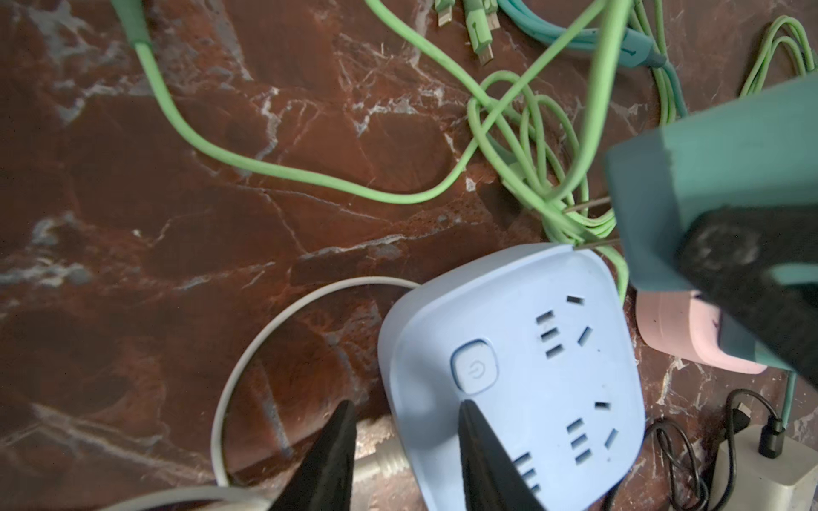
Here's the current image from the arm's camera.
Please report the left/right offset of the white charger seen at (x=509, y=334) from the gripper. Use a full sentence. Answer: The lateral move that lines the hand up with the white charger seen at (x=509, y=334) is 3.8 centimetres to the right.
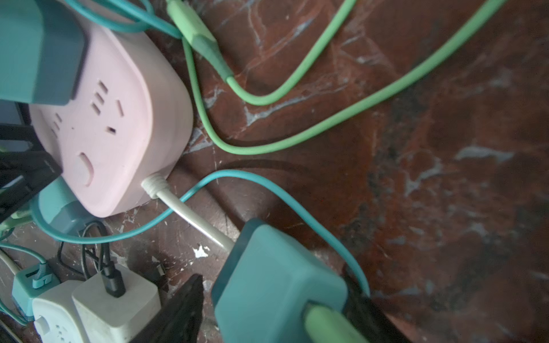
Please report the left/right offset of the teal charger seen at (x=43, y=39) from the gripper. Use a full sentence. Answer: The lateral move that lines the hand up with the teal charger seen at (x=43, y=39) is 9.1 centimetres to the left.
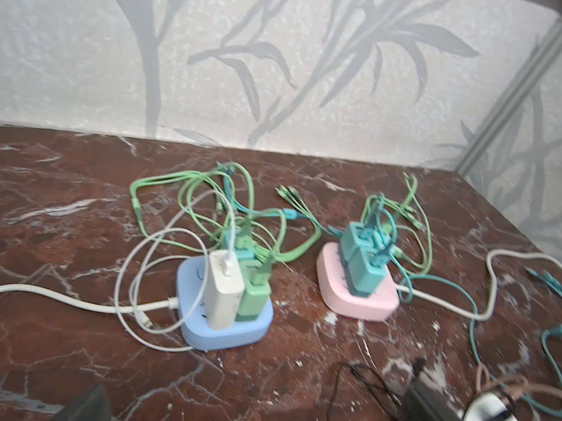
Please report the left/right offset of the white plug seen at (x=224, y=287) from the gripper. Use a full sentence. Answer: The lateral move that lines the hand up with the white plug seen at (x=224, y=287) is 2.3 centimetres to the left.
